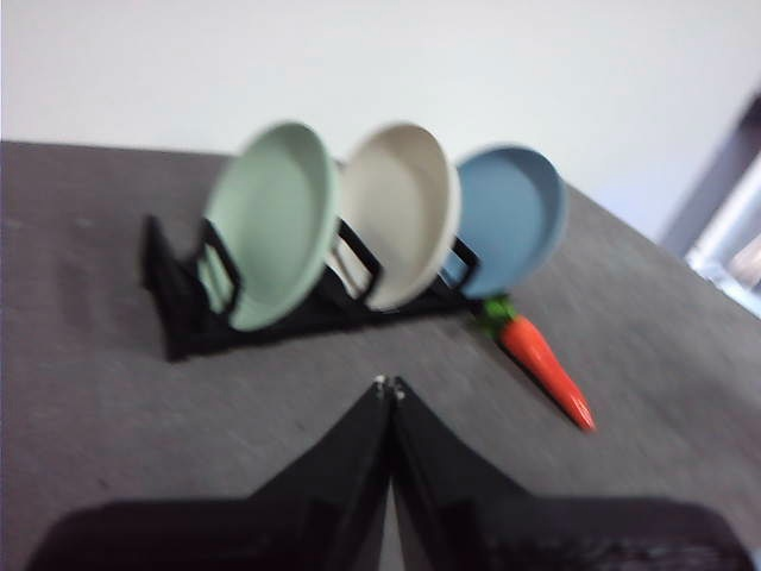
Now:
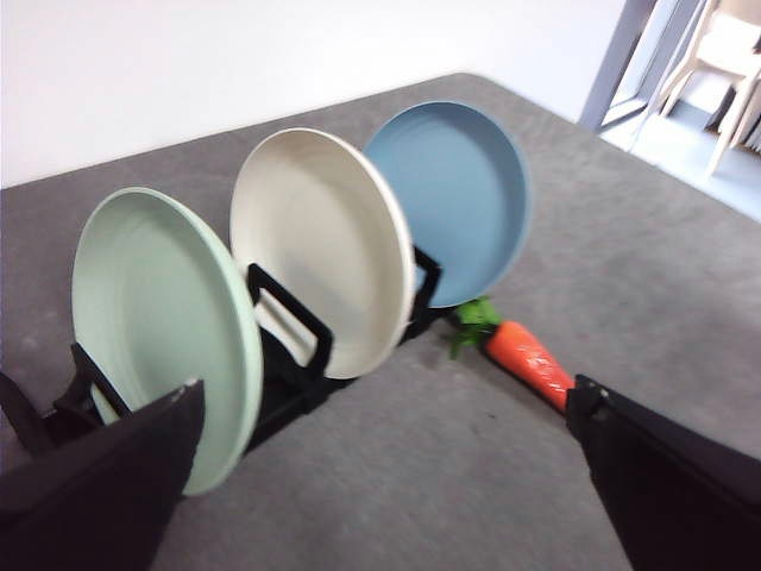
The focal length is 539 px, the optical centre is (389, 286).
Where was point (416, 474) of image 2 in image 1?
[416, 391]
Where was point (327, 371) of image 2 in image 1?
[368, 302]
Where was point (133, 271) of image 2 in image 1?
[259, 188]
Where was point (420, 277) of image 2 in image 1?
[460, 269]
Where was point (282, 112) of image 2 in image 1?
hidden
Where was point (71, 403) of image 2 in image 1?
[189, 263]
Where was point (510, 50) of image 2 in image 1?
[593, 167]
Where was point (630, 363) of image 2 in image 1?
[625, 389]
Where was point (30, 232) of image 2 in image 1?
[186, 177]
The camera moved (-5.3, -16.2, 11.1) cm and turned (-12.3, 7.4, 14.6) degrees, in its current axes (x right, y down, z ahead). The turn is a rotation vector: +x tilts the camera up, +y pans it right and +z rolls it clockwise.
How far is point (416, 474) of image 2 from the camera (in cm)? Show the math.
Match in image 1: (416, 391)
Lens distortion: small
With the camera's turn undone = (416, 391) rotated by (12.3, -7.4, -14.6) degrees = (357, 274)
Disparity in y = 274 - 474 = -200 px
Pixels from centre = 274 - 286 = -12 px
Depth = (focal length * move down - pixels from centre * move ahead) / disparity = (539 * (-16.2) - (-12) * 11.1) / (-200) = (-8731.8 - (-133.2)) / (-200) = -8598.6 / (-200) = 43.0 cm
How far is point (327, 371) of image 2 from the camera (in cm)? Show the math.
Match in image 1: (368, 302)
Lens distortion: small
With the camera's turn undone = (368, 302) rotated by (12.3, -7.4, -14.6) degrees = (287, 200)
Disparity in y = 200 - 371 = -171 px
Pixels from centre = 200 - 286 = -86 px
Depth = (focal length * move down - pixels from centre * move ahead) / disparity = (539 * (-16.2) - (-86) * 11.1) / (-171) = (-8731.8 - (-954.6)) / (-171) = -7777.2 / (-171) = 45.5 cm
